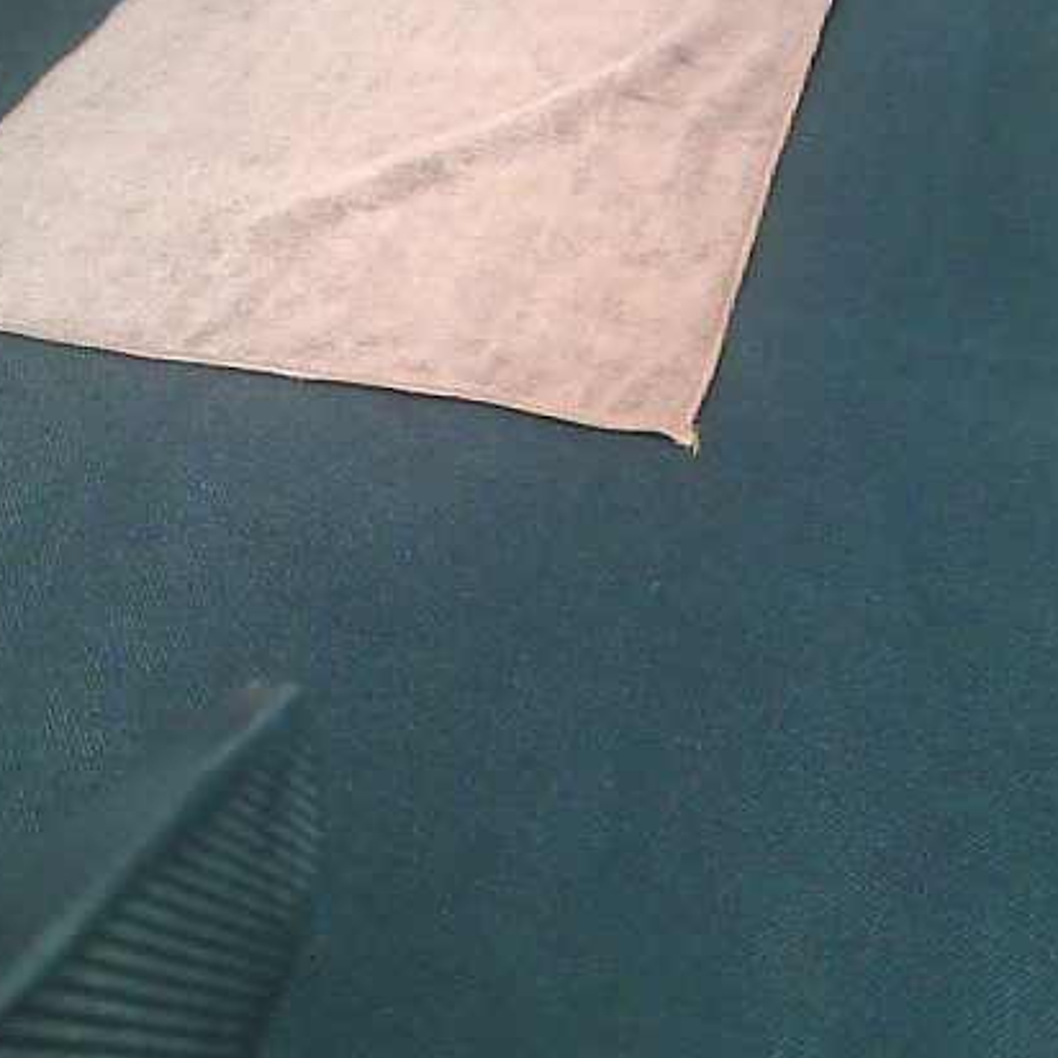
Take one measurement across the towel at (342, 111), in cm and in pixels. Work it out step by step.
Physical span ≈ 32.8 cm
Opposite edges: (58, 65), (768, 180)
Apparent span = √((768 - 58)² + (180 - 65)²) = 719 px
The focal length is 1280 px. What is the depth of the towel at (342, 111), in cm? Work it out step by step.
Depth = focal length × physical span / apparent span = 1280 × 32.8 / 719 = 58.4 cm
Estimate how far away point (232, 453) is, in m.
0.454
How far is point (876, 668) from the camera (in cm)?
40.2
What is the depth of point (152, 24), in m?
0.609
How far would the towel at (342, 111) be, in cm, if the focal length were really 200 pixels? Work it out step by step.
Depth = focal length × physical span / apparent span = 200 × 32.8 / 719 = 9.1 cm
